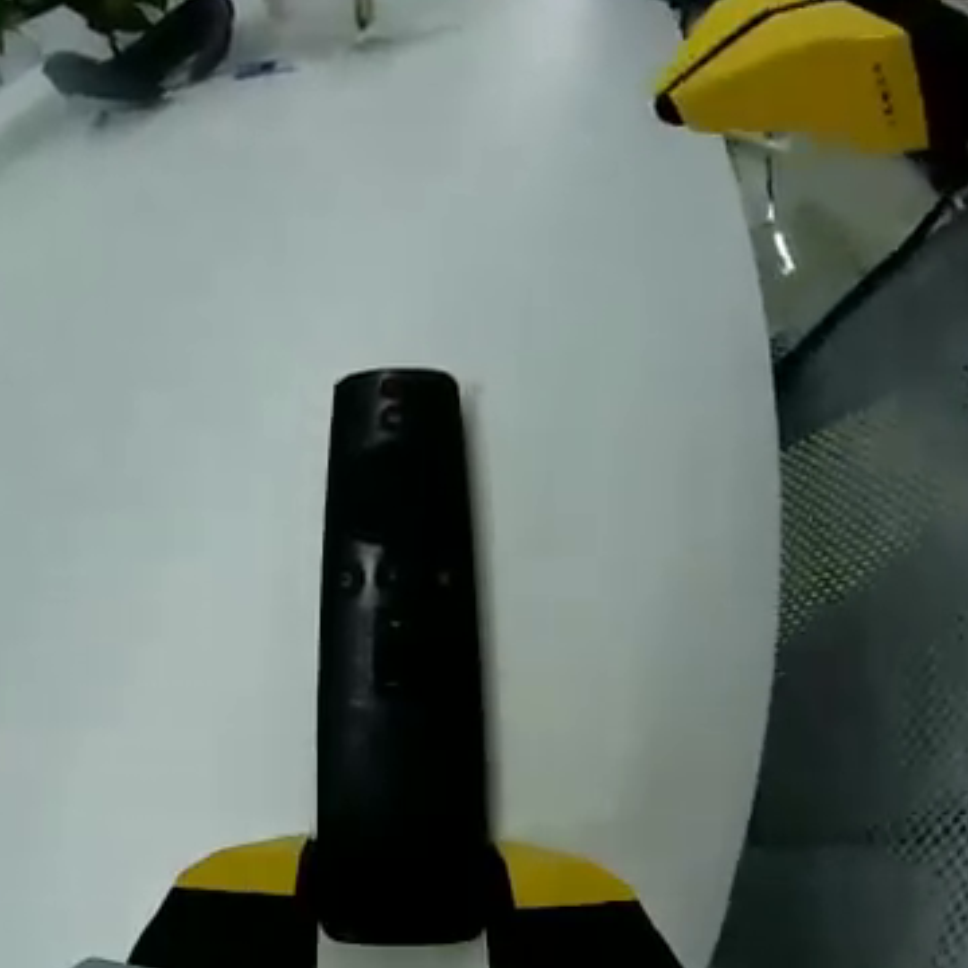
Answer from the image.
The distance between the lens and the long black remote is 10.6 cm.
A gripper closing on the long black remote needs an opening of about 3.6 cm.
